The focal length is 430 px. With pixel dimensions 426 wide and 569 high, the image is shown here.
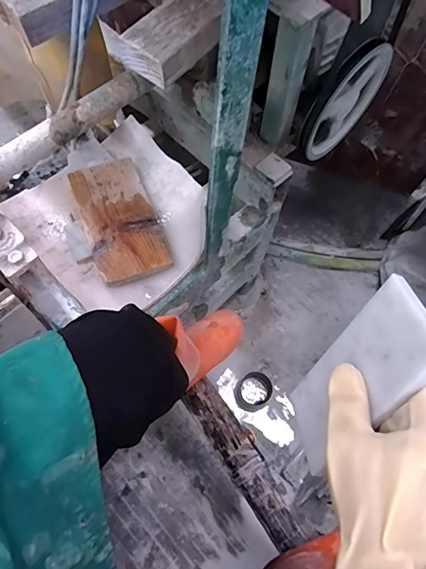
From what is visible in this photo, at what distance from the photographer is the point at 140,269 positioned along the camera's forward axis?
709 mm

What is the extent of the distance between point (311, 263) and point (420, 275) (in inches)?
10.80

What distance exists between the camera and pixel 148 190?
2.621 feet

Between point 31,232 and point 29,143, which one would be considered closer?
point 29,143

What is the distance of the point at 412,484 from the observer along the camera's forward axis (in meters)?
0.234

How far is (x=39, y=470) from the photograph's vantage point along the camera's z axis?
0.323 meters

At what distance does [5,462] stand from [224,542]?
78.0 centimetres

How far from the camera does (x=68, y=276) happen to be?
0.735 meters

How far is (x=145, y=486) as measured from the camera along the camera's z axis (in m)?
0.968

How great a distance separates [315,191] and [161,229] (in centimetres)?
70.2

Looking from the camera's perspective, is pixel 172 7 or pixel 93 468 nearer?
pixel 93 468

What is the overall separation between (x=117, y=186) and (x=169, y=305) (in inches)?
9.27

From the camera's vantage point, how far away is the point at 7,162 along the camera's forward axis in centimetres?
55.5

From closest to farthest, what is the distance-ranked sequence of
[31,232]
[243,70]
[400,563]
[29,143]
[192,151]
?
[400,563], [243,70], [29,143], [31,232], [192,151]

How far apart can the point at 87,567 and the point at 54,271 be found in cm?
48.4

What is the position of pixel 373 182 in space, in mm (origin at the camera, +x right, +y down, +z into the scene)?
(481, -305, 1280)

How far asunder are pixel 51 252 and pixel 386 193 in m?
0.993

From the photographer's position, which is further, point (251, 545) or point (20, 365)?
point (251, 545)

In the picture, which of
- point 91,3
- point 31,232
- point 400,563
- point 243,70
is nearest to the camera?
point 400,563

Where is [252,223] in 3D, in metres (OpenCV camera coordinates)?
(0.074, -0.116, 0.810)

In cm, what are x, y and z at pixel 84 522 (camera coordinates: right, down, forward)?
(-10.6, 19.6, 35.4)

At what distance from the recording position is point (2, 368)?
0.324 m

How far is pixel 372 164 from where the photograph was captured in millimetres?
1243
